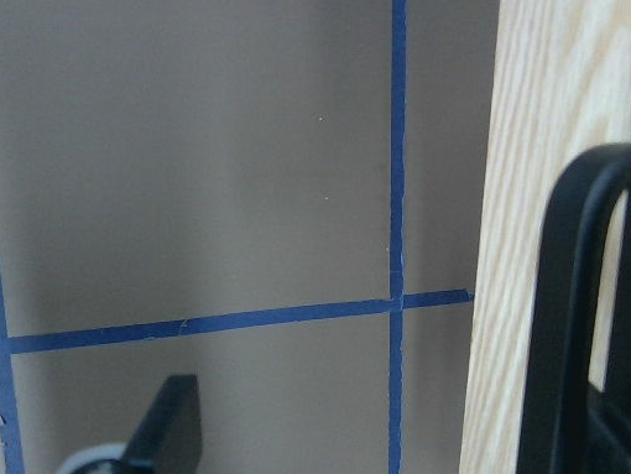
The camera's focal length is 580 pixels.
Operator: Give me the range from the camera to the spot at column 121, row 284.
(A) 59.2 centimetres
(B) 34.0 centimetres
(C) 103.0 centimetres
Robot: (B) 34.0 centimetres
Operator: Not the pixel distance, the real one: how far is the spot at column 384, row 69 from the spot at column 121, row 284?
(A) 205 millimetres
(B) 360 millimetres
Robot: (A) 205 millimetres
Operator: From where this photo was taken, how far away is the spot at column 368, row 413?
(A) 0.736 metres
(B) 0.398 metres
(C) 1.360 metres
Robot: (B) 0.398 metres
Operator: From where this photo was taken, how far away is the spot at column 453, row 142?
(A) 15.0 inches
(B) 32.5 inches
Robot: (A) 15.0 inches
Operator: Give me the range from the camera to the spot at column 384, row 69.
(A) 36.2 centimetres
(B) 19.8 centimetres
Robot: (A) 36.2 centimetres
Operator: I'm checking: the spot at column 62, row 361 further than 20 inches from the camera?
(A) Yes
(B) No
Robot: (B) No
